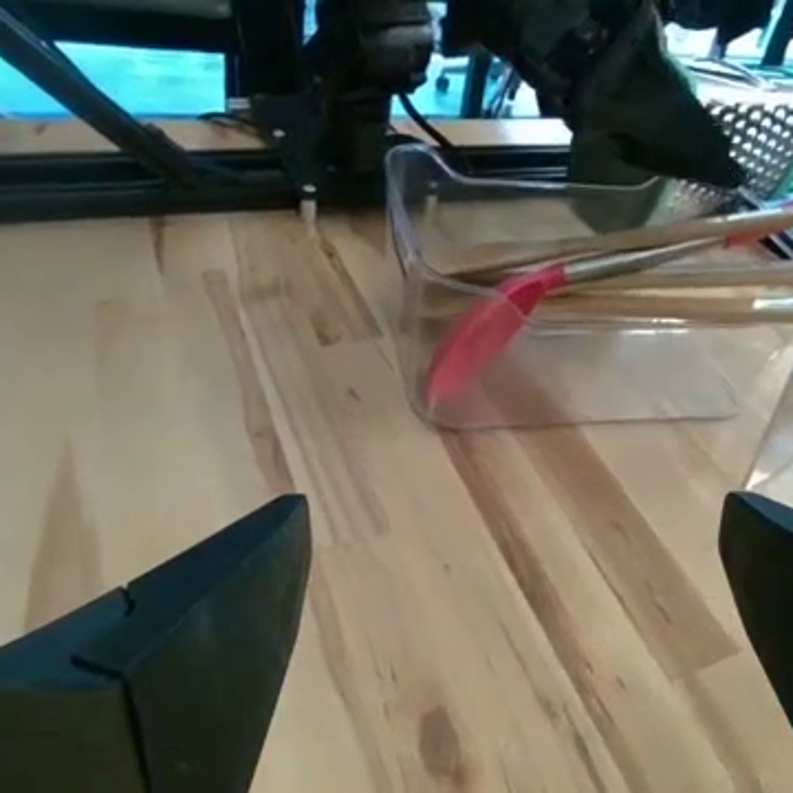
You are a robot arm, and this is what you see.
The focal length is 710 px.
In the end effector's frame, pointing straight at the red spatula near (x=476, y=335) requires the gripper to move down.
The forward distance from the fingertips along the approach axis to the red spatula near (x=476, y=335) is 29 cm.
